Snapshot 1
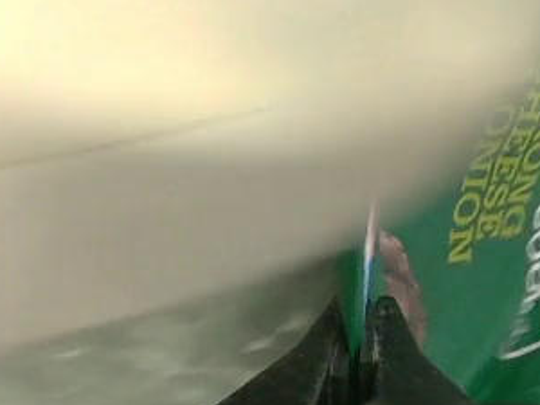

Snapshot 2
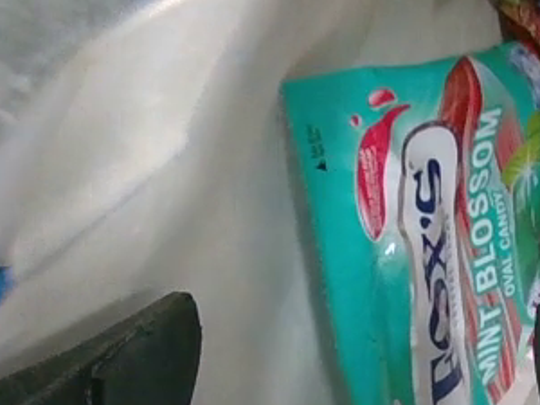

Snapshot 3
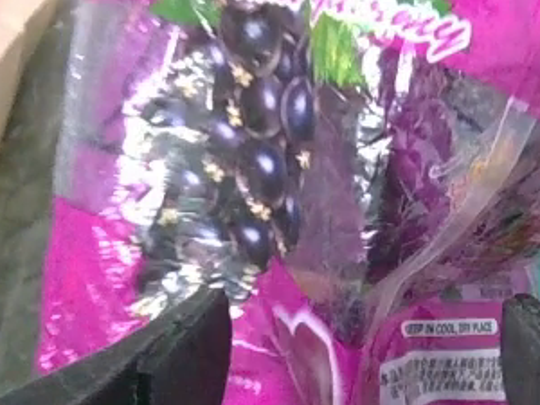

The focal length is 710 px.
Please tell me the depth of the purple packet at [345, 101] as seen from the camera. ~12 cm
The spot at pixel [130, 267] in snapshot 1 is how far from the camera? ~22 cm
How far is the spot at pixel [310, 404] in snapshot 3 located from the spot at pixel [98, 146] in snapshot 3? ~8 cm
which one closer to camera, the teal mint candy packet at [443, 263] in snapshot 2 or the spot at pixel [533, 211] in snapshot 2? the teal mint candy packet at [443, 263] in snapshot 2
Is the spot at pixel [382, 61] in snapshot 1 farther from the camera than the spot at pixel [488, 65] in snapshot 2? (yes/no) yes
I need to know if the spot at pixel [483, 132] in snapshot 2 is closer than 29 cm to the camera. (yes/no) yes
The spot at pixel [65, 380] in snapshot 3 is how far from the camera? ~10 cm
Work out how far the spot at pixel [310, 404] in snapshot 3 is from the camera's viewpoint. ~14 cm
